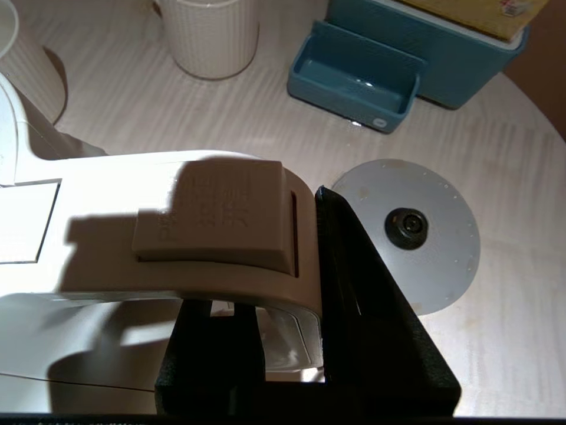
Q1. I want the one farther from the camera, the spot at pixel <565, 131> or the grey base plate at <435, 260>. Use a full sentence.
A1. Between the spot at pixel <565, 131> and the grey base plate at <435, 260>, the one lying at greater depth is the spot at pixel <565, 131>.

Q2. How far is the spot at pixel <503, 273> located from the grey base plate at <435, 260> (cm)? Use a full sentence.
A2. In the real scene, the spot at pixel <503, 273> and the grey base plate at <435, 260> are separated by 6.7 centimetres, point to point.

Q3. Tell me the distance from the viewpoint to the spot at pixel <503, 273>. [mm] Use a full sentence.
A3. Along the camera's viewing axis, the spot at pixel <503, 273> is 352 millimetres out.

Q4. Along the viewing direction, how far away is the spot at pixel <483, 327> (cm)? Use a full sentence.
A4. The camera sees the spot at pixel <483, 327> at a depth of 32.9 centimetres.

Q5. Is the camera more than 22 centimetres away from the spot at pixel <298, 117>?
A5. Yes

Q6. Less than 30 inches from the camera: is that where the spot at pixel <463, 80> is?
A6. Yes

